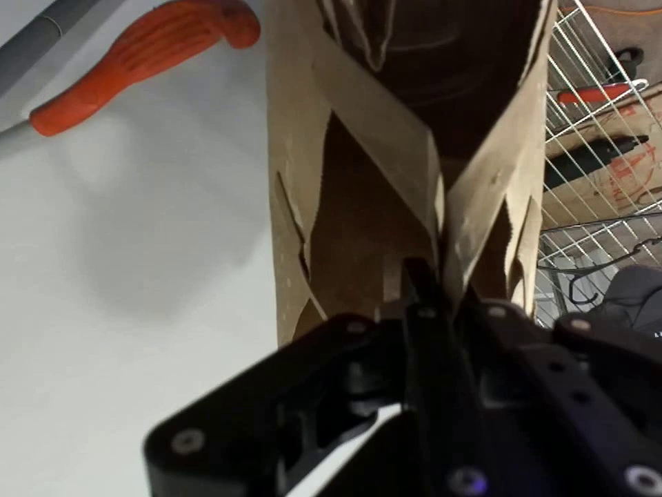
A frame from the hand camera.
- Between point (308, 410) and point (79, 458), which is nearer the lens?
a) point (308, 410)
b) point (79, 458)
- a
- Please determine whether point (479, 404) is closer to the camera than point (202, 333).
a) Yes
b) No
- a
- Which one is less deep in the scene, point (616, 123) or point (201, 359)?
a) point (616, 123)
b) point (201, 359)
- b
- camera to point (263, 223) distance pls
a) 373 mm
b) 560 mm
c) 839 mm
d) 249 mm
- c
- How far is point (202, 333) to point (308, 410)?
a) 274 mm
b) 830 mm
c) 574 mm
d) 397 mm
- c
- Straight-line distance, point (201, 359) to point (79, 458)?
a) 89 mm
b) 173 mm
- b
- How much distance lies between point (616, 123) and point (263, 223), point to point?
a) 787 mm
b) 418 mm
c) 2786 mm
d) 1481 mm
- a
